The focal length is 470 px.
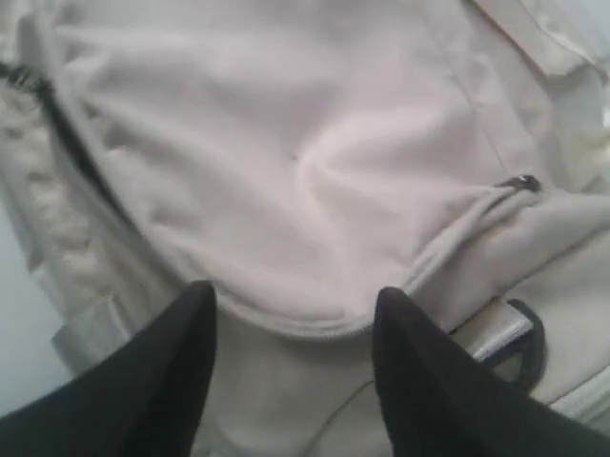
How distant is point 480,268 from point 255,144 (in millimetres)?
142

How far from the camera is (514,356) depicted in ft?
0.70

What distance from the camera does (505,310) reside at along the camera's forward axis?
0.22 m

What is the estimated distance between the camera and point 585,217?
231 millimetres

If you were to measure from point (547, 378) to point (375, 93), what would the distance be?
0.19 meters

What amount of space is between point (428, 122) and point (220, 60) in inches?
5.31

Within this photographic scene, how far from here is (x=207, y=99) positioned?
28.2 cm

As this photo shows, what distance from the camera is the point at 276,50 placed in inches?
11.92

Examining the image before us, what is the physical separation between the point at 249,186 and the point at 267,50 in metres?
0.10

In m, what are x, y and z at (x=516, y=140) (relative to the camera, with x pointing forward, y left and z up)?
(0.316, -0.142, 0.045)

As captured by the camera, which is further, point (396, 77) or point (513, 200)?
point (396, 77)

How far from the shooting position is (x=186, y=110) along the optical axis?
27.7 centimetres

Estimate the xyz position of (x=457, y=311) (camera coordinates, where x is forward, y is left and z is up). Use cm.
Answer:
(22.0, -7.1, -4.9)

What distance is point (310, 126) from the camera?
29.5cm

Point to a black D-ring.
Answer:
(538, 347)

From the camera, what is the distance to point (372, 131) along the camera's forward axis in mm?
291
